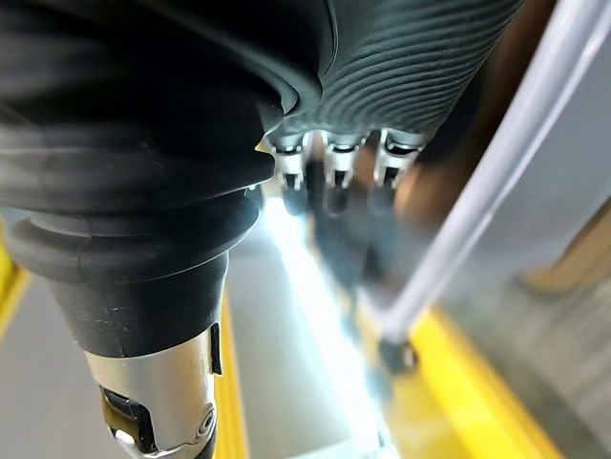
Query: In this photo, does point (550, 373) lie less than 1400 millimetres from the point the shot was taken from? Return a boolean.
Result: True
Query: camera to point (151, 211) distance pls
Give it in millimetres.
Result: 55 millimetres
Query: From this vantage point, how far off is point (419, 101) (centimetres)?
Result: 8.2 centimetres
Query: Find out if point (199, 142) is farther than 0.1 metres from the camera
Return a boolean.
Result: False
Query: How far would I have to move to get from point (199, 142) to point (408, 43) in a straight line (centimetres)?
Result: 4.9 centimetres
